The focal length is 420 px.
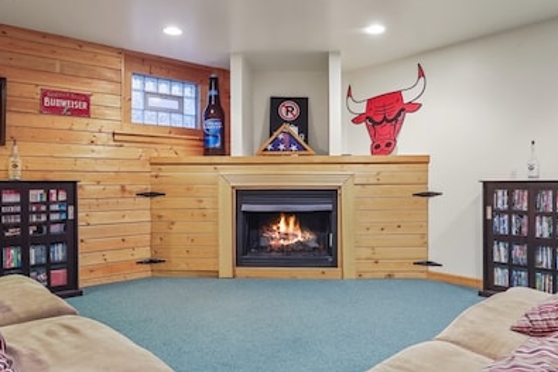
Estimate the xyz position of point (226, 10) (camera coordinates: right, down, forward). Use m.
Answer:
(-0.42, -1.46, 3.51)

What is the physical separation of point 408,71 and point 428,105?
0.47 meters

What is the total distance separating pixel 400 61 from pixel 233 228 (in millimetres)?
2666

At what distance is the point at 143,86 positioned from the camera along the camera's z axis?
189 inches

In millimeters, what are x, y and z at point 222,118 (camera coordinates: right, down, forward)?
(-658, -808, 5021)

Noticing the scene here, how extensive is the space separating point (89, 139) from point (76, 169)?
33 cm

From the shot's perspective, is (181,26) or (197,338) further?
(181,26)

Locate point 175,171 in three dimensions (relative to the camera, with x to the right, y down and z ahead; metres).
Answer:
(-1.14, -0.16, 4.73)

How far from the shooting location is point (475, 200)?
405cm

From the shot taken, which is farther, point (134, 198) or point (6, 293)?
point (134, 198)

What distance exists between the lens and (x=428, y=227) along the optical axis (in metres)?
4.36

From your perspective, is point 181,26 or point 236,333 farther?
point 181,26

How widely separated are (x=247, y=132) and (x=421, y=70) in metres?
2.10

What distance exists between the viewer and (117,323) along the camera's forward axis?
3117 mm

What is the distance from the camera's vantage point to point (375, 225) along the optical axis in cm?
443

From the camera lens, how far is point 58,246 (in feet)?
12.9

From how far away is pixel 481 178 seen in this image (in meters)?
4.04

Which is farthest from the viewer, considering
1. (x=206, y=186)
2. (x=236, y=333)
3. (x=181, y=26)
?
(x=206, y=186)

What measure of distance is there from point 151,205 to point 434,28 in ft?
11.4

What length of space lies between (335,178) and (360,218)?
1.67 feet

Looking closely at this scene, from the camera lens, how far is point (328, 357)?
7.89 ft

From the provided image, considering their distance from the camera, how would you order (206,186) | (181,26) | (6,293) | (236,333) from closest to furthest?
(6,293) < (236,333) < (181,26) < (206,186)

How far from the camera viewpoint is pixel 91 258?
4382 mm
